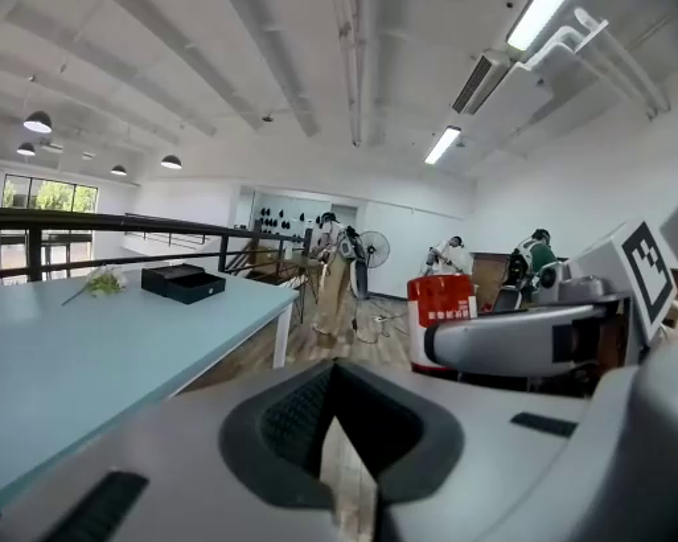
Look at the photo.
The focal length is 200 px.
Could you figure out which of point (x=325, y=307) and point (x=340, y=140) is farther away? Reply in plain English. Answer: Farther: point (x=340, y=140)
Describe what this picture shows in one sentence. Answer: A wide-angle view past a gripper's dark jaws shows a bright white room with a light blue table, a red and white package held by another gripper, and people and equipment in the background.
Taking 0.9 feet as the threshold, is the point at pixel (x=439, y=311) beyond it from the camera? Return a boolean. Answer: false
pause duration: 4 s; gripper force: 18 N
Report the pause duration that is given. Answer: The pause duration is 4 s.
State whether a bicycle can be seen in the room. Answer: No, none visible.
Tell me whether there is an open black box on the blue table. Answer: Yes, an open black box sits on the blue table.
